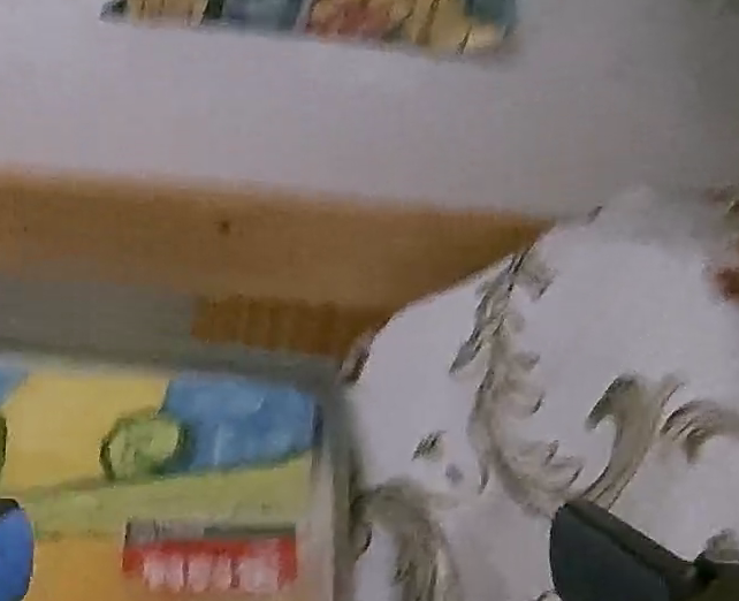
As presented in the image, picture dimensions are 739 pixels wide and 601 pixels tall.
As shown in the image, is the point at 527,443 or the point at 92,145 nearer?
the point at 527,443

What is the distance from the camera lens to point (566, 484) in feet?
0.916

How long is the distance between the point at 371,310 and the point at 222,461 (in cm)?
12.7

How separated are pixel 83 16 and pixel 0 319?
17.8 centimetres

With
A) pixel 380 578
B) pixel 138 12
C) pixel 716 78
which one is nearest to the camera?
pixel 380 578

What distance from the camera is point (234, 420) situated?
36.0 centimetres

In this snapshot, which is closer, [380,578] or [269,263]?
[380,578]

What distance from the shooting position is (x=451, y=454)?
29.4 cm

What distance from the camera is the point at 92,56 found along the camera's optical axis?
451mm

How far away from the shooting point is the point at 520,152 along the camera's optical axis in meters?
0.506

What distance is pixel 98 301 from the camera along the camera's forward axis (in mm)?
413

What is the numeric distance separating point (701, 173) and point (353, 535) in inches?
14.69

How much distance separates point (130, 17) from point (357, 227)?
0.579 ft

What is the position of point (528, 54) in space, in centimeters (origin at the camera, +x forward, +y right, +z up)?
(49.5, 9.7, 14.6)

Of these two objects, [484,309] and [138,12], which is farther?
[138,12]

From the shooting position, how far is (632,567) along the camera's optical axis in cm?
10.4

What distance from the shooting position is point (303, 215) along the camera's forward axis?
42.3cm

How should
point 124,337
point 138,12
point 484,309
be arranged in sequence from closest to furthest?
point 484,309
point 124,337
point 138,12

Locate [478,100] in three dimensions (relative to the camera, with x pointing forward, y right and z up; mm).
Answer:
(496, 65, 117)

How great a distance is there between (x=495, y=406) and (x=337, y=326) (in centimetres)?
14.4

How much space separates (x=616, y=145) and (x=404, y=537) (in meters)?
0.332

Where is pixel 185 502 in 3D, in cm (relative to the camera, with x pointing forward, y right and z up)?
(31.9, -7.0, -7.8)

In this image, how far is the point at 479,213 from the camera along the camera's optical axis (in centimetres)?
44.5
